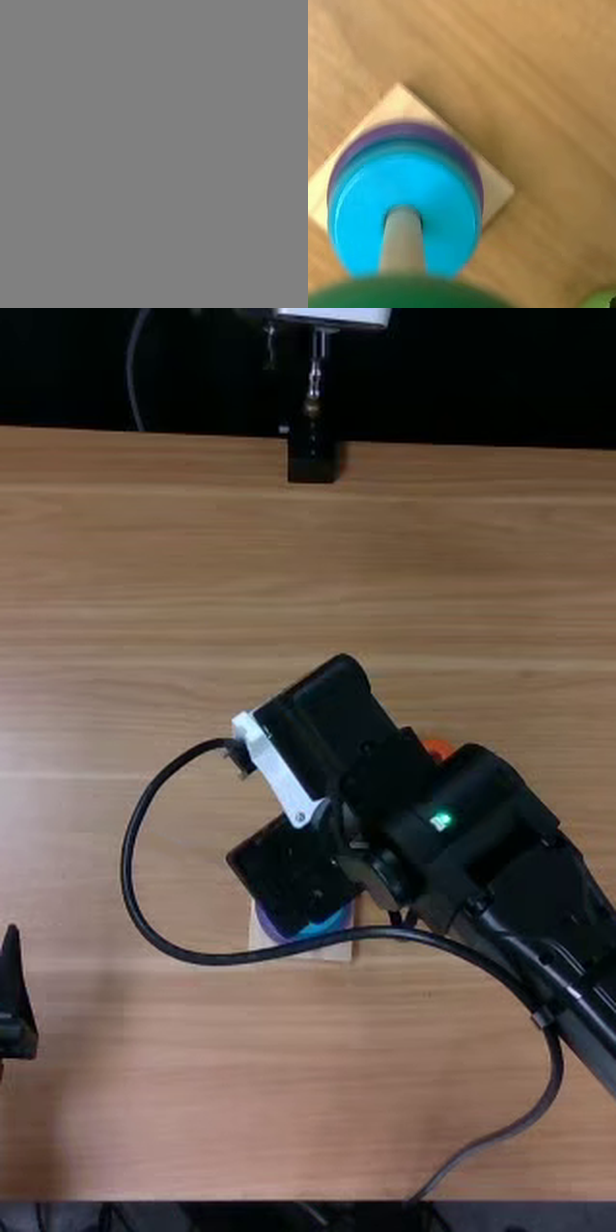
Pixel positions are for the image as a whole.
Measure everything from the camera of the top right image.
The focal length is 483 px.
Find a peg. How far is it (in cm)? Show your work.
Location: (401, 241)
Edges: (384, 240), (422, 239)
Span in pixels = √((422 - 384)² + (240 - 239)²) = 38 px
Real span ≈ 1.3 cm
Depth = focal length · real span / span in pixels = 483 · 1.3 / 38 = 16.5 cm
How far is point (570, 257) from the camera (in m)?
0.28
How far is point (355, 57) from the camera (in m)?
0.27
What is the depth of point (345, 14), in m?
0.26
